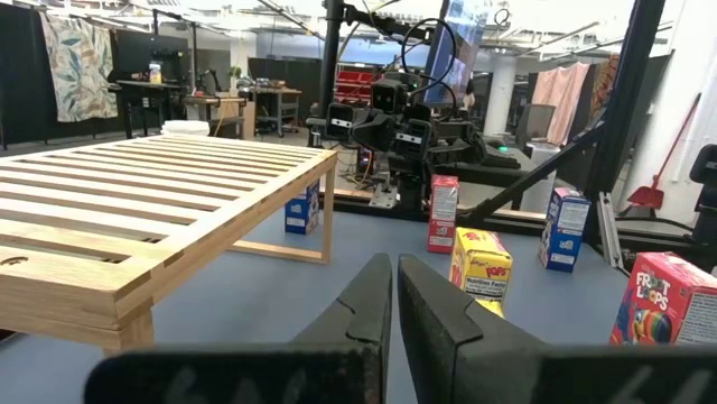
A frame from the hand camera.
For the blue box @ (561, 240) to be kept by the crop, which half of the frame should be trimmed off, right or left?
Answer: left
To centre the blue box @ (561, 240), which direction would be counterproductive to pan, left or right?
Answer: left
